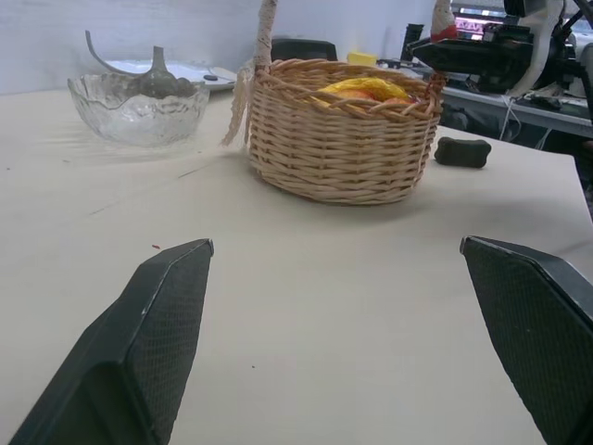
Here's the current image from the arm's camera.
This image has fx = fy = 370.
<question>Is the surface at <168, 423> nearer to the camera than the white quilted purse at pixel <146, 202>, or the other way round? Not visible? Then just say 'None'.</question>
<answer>None</answer>
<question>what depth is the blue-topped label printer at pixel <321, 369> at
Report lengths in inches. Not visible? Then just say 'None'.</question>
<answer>None</answer>
